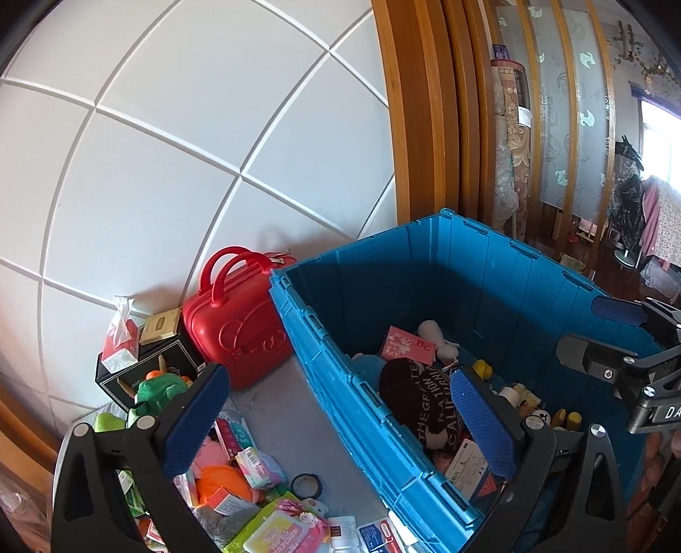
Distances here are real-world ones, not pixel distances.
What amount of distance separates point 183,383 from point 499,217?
127.9cm

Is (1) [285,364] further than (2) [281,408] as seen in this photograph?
Yes

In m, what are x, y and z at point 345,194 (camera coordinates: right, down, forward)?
(0.015, -0.242, 0.759)

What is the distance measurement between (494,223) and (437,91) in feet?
2.215

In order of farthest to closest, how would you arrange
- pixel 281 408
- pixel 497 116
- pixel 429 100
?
pixel 497 116 > pixel 429 100 > pixel 281 408

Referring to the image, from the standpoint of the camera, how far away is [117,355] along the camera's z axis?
0.399 metres

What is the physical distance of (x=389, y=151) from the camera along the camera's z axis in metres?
0.781

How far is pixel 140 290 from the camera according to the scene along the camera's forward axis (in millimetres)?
525

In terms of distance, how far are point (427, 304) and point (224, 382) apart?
60.2cm

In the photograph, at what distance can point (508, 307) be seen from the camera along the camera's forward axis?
45.4 centimetres

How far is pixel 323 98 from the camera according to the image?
592 millimetres

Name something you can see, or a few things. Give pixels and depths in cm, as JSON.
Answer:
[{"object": "red case", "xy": [238, 337], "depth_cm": 50.9}, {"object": "pink packet", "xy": [405, 344], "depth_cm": 55.2}, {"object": "small white toy", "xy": [438, 337], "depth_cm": 59.1}, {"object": "desk", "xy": [294, 429], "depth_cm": 48.1}, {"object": "white wall", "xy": [164, 168], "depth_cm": 46.1}, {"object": "blue container", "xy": [338, 373], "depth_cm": 25.4}]

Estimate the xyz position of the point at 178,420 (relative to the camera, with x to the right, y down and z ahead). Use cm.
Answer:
(-5.3, 4.6, 6.5)

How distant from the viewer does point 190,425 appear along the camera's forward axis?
7.0 centimetres

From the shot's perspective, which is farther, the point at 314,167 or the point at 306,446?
the point at 314,167

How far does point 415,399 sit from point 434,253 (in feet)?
1.130

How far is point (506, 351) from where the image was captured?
47.9cm

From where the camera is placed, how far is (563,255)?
3.710 feet
